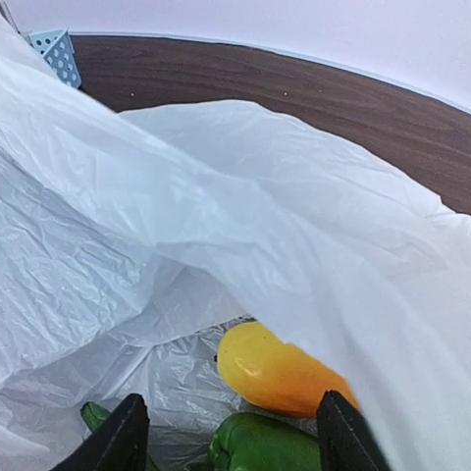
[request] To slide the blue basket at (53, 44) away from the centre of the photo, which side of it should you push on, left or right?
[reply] right
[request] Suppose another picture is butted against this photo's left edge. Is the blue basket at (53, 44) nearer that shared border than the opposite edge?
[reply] yes
